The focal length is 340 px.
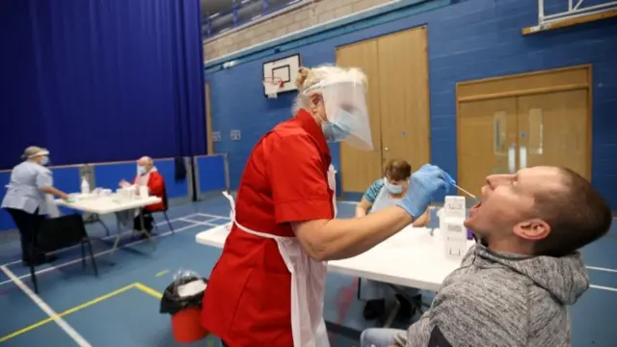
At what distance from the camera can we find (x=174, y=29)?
3.46m

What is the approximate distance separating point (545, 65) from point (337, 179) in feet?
11.7

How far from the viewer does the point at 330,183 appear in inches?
44.4

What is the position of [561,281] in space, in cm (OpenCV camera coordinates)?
(53, 23, 70)

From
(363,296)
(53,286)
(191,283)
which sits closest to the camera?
(191,283)

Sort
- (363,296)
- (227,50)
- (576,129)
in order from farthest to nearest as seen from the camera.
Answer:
(227,50)
(576,129)
(363,296)

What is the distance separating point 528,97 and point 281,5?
546 cm

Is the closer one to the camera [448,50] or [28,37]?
[28,37]

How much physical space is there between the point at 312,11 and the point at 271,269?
638cm

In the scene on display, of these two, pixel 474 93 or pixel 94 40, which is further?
pixel 474 93

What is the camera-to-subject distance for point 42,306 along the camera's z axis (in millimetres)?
2713

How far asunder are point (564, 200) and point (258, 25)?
24.5ft

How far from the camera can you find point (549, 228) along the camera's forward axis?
0.73m

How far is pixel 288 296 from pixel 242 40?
7585 mm

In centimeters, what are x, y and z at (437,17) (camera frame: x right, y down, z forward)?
(192, -232, 502)

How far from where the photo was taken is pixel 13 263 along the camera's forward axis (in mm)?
3809

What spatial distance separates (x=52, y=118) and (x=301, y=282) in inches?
112

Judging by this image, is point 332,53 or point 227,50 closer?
point 332,53

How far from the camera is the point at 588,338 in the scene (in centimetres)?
198

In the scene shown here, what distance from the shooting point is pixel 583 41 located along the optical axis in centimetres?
414

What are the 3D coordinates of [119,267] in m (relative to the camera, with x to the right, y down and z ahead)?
(-1.99, 0.99, 3.53)

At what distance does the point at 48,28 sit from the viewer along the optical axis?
2.66 m

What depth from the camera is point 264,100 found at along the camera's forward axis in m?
7.25
